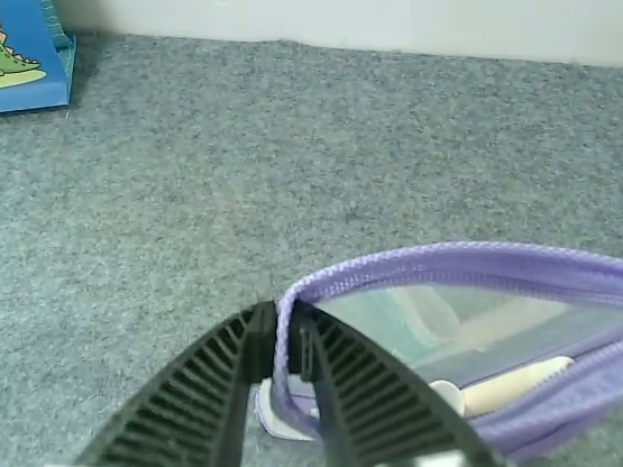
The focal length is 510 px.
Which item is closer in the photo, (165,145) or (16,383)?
(16,383)

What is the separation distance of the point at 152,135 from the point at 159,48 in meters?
0.09

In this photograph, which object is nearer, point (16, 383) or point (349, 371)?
point (349, 371)

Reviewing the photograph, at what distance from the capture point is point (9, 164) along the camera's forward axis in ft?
1.35

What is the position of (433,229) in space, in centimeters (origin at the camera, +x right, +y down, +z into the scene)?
(9.7, -0.3, 40.5)

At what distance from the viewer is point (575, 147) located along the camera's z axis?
0.43 meters

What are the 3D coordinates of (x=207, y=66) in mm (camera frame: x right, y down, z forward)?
(-97, -154, 471)

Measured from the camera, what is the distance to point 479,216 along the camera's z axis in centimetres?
40.9

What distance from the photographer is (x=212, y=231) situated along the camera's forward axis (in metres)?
0.39

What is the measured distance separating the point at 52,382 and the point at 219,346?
0.840ft

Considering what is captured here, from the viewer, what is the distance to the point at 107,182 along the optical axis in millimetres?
415

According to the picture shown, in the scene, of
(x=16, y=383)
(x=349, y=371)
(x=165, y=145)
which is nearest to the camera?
(x=349, y=371)

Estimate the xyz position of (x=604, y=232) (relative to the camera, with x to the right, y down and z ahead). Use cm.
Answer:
(23.1, -0.1, 40.5)

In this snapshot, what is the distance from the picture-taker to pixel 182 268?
14.57 inches

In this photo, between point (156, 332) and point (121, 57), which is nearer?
point (156, 332)

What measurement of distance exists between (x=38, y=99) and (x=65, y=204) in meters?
0.13

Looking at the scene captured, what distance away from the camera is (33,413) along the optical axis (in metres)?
0.31

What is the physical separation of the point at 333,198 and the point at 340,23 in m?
0.20

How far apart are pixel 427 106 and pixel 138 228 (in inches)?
10.48

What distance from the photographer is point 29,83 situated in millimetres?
458

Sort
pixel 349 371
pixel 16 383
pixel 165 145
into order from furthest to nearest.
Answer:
pixel 165 145, pixel 16 383, pixel 349 371

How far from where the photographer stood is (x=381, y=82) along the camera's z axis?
464 millimetres

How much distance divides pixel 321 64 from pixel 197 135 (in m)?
0.13
